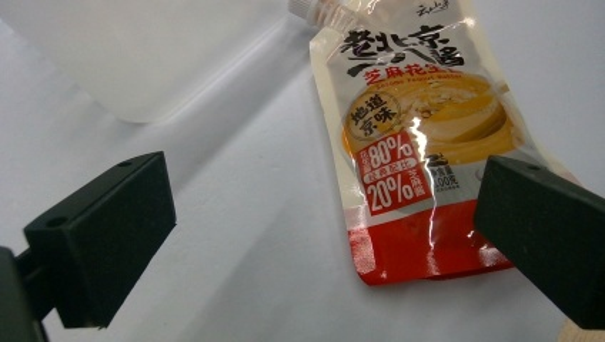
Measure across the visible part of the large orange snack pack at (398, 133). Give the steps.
Physical size ≈ 8.5 cm
Endpoints: (333, 150), (514, 105)
Apparent size = √((514 − 333)² + (150 − 105)²) = 187 px
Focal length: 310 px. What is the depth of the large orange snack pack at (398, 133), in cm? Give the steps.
Distance = focal length × physical size ÷ apparent size = 310 × 8.5 ÷ 187 = 14.1 cm
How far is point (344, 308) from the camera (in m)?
0.115
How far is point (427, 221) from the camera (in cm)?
11.0
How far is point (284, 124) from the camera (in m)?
0.160
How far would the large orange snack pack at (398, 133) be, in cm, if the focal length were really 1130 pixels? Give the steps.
Distance = focal length × physical size ÷ apparent size = 1130 × 8.5 ÷ 187 = 51.4 cm
